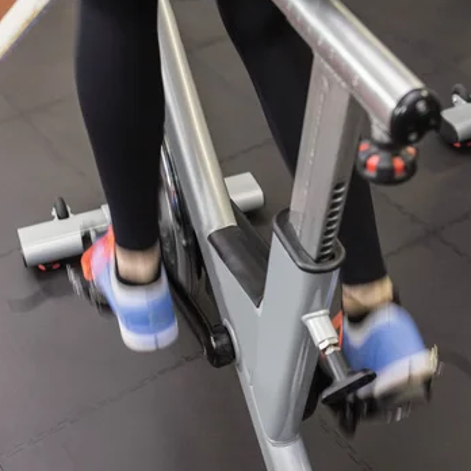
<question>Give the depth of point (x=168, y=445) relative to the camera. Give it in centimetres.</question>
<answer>That's 188.7 centimetres.</answer>
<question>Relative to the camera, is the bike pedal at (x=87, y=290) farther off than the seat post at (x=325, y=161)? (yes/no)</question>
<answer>yes</answer>
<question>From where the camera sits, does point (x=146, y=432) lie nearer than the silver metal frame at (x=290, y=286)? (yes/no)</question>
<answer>no</answer>
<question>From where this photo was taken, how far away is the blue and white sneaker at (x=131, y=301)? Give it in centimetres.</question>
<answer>It's roughly 161.8 centimetres from the lens.</answer>
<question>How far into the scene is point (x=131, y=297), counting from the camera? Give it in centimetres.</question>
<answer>Roughly 161.6 centimetres from the viewpoint.</answer>
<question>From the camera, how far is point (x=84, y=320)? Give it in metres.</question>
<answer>Roughly 2.103 metres from the viewpoint.</answer>
